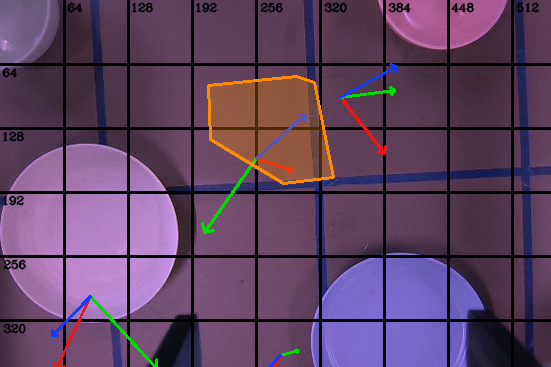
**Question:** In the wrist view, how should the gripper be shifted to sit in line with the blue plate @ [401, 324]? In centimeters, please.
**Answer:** Right: 10.5cm, down: 16.4cm.

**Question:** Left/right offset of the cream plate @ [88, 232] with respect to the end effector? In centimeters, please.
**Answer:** Left: 25.7cm.

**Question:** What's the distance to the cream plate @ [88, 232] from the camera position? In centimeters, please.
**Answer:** 50.6cm.

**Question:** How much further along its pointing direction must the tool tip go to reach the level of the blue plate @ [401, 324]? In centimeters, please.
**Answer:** 33.6cm.

